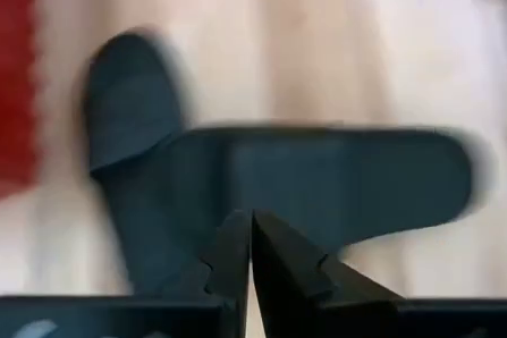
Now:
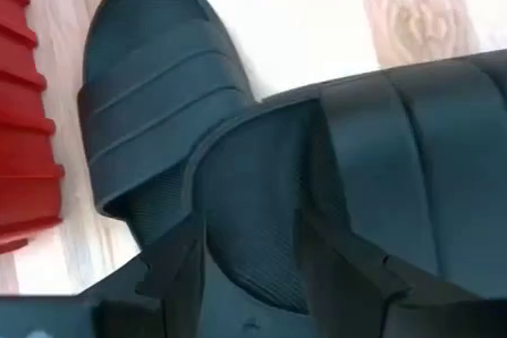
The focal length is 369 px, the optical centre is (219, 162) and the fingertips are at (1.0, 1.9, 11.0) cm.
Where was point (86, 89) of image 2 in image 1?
[91, 97]
